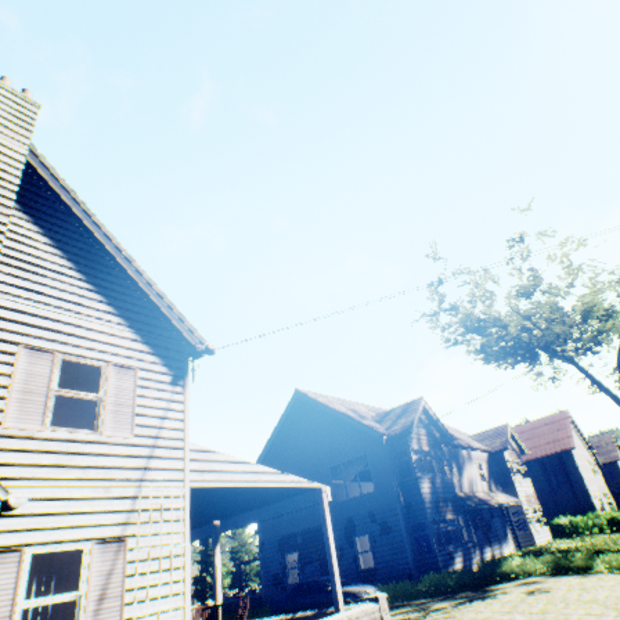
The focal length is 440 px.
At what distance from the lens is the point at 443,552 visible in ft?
70.5

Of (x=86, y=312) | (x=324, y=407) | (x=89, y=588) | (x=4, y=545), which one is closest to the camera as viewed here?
(x=4, y=545)

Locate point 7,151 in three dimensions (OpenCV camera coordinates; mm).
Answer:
(-6494, -3444, 9928)

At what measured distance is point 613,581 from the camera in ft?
50.5

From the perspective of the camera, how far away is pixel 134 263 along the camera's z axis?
37.2 ft

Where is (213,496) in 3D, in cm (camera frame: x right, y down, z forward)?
(-246, 486, 1201)

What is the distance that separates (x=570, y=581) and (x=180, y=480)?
15525mm

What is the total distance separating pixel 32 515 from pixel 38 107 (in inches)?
360

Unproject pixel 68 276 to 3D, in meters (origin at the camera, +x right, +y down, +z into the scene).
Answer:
(-5.42, -0.78, 10.42)

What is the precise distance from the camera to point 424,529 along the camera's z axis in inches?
868

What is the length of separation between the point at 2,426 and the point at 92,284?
3686 mm

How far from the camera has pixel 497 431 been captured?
3619 centimetres

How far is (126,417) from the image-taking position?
997cm

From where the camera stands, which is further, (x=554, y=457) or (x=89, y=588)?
(x=554, y=457)

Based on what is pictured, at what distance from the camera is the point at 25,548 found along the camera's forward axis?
773 cm

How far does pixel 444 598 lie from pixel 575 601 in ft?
20.5

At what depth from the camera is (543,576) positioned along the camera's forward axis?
18.6m

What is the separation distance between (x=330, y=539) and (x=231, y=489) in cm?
353

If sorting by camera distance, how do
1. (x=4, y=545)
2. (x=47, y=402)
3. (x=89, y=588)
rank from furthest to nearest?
(x=47, y=402)
(x=89, y=588)
(x=4, y=545)

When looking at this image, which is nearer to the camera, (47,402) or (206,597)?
(47,402)

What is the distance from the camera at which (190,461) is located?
35.1 ft

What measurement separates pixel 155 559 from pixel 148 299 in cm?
589

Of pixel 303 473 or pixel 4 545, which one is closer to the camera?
pixel 4 545
